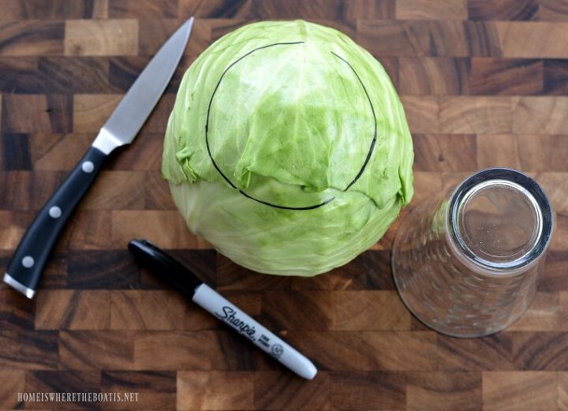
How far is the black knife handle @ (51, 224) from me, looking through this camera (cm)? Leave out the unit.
57.5
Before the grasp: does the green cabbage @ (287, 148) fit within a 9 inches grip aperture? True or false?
True.
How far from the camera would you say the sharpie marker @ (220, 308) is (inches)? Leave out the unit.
22.4
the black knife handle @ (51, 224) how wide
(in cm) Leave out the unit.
1.8
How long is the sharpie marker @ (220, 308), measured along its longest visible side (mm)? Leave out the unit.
139
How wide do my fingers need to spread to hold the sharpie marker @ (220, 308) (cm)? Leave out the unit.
1.2
